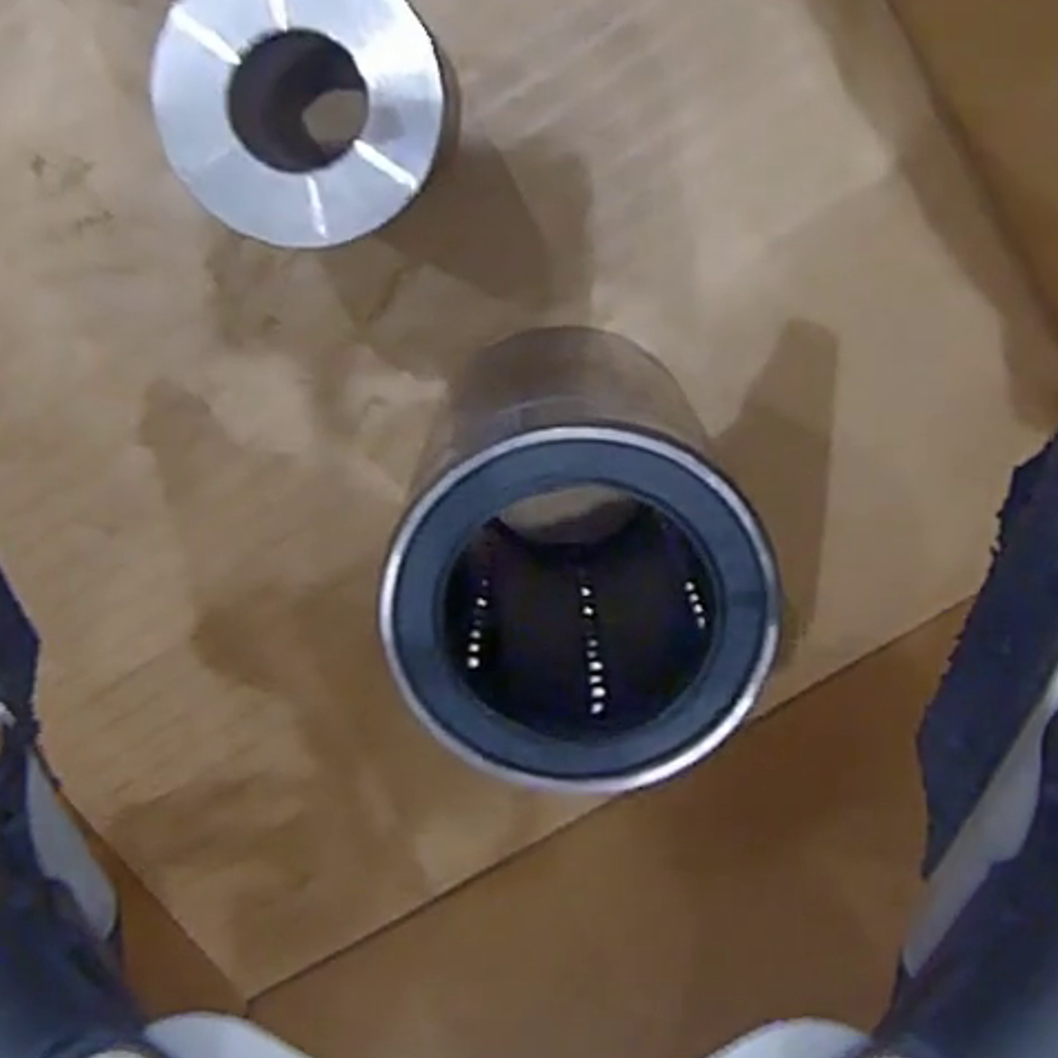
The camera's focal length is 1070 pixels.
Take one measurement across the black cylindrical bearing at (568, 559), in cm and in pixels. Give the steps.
Real size ≈ 5.0 cm
Opposite edges: (415, 497), (777, 645)
Size in the image = √((777 - 415)² + (645 - 497)²) = 391 px
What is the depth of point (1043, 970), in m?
0.064
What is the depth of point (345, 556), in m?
0.205
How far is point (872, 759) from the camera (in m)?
0.190
